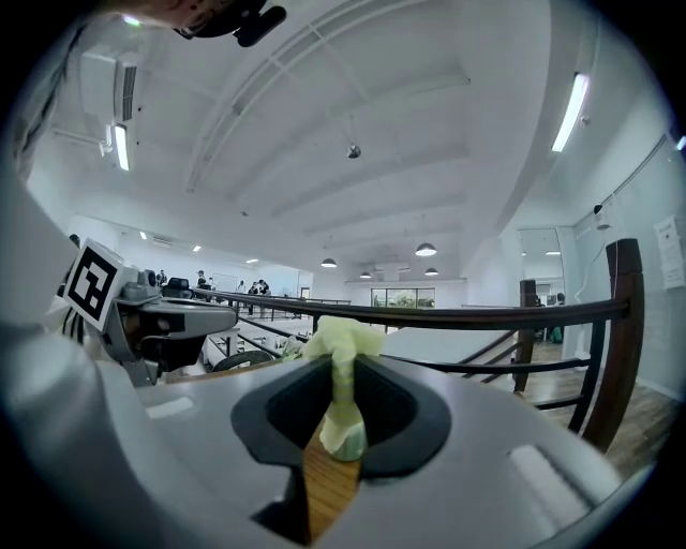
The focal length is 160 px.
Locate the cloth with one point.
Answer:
(341, 354)

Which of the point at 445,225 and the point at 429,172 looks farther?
the point at 445,225

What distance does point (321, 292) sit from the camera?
6631mm

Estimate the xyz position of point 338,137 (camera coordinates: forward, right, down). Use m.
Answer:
(2.418, -0.067, -2.466)

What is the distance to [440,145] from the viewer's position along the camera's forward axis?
2.29 m

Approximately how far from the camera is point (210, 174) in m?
2.92

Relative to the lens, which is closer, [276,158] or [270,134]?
[270,134]

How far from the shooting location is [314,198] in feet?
13.85

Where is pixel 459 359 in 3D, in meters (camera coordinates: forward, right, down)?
(1.653, 1.473, 1.062)

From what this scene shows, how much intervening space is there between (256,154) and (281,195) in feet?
4.60

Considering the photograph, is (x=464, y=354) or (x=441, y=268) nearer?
(x=464, y=354)

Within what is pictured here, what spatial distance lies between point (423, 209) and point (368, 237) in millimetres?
2397

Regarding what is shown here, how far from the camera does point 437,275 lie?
20.379 ft

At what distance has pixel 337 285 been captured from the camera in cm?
688.6

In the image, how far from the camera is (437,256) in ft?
20.19

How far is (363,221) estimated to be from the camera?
5005 mm

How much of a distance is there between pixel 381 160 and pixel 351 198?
4.680 ft

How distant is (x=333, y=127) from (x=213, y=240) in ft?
14.79
